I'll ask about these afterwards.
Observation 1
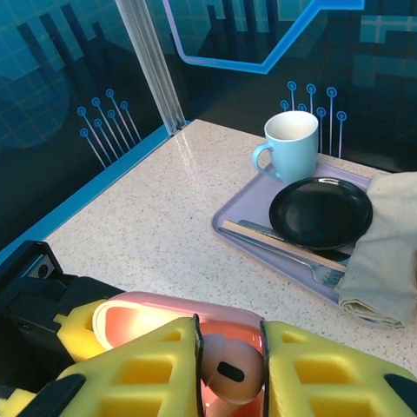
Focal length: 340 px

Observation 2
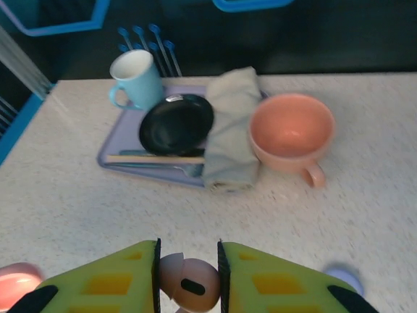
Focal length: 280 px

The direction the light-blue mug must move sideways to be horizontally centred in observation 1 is left.
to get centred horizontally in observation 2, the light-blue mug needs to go right.
